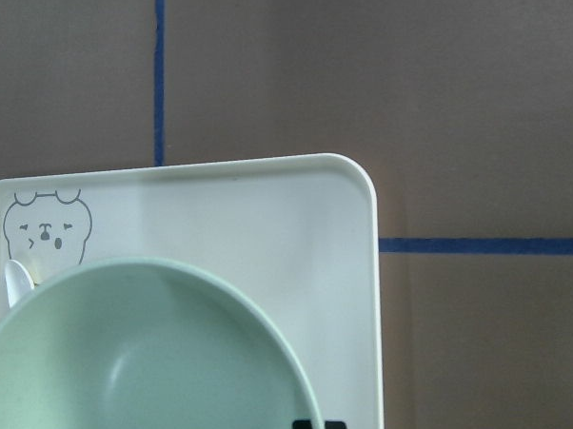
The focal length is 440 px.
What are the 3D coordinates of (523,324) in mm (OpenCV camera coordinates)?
(139, 65, 260)

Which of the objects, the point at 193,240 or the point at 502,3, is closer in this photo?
the point at 502,3

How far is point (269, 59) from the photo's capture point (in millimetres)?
329

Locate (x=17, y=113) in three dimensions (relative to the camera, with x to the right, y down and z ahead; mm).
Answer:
(-264, -99, 427)

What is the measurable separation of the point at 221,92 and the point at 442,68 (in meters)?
0.163

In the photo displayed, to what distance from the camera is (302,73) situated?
31.9cm

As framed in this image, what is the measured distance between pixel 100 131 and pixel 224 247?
0.531 feet

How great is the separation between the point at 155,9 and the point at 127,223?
7.20 inches

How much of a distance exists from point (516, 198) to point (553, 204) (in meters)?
0.020

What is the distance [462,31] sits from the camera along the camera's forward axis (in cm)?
28.1

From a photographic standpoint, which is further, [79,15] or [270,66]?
[79,15]

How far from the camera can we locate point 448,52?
0.283 m

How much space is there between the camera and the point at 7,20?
440 mm

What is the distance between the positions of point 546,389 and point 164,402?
0.213 m

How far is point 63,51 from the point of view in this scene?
1.341ft

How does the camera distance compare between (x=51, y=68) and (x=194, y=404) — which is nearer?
(x=194, y=404)

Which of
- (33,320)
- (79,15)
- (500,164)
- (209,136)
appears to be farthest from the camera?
(79,15)

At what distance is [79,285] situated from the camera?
180 mm

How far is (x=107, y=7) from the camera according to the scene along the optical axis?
15.43 inches

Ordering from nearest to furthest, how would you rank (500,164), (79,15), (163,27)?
(500,164)
(163,27)
(79,15)

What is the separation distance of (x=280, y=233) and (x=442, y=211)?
0.363 ft

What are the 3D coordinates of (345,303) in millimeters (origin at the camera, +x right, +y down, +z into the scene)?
(40, 60, 297)

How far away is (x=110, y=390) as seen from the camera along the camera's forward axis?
19.3cm
